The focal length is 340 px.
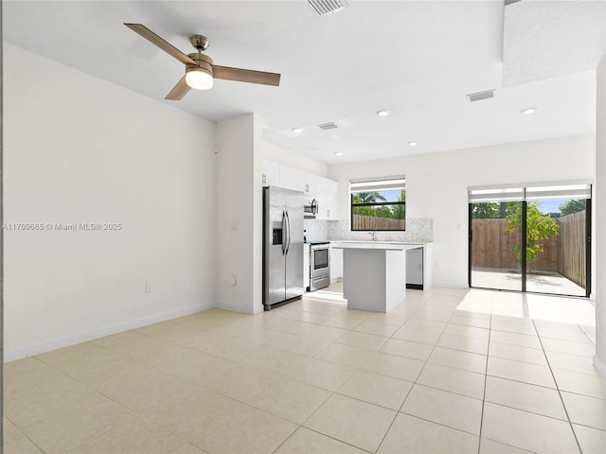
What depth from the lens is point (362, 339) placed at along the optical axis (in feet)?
11.6

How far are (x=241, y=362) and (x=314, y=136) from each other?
383cm

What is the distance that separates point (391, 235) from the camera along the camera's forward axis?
711 centimetres

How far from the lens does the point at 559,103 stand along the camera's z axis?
420cm

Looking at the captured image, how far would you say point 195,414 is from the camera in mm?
2186

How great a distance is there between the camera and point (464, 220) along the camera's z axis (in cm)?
636

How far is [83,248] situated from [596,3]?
4.57m

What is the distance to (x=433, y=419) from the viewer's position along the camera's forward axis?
2119 mm

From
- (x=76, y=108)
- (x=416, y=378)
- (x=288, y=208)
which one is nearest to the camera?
(x=416, y=378)

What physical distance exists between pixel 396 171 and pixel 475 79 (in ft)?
11.5

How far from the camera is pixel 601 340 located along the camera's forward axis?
278cm

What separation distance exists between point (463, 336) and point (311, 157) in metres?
4.61

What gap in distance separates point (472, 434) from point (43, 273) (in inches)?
143

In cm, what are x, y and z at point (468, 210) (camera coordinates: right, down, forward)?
(305, -31, 634)

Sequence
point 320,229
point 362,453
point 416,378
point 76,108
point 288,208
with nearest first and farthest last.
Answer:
point 362,453 < point 416,378 < point 76,108 < point 288,208 < point 320,229

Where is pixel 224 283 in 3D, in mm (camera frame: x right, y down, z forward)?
(-1096, 790, 4812)

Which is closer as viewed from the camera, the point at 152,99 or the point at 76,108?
the point at 76,108

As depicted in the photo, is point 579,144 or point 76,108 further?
point 579,144

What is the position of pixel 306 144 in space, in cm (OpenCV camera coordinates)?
(6, -147, 609)

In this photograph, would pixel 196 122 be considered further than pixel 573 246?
No

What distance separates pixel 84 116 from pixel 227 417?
3.16 m

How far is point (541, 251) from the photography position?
590cm

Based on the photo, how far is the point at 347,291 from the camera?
15.9ft
